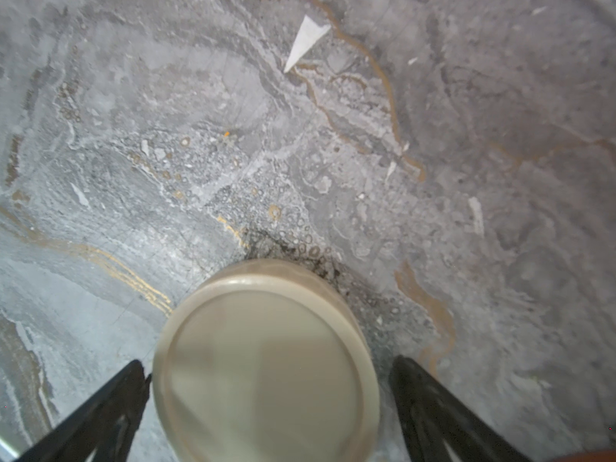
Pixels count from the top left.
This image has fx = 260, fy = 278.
<question>Is the cream lid seen at (x=265, y=367) positioned less than 4 centimetres from the arm's fingertips?</question>
<answer>yes</answer>
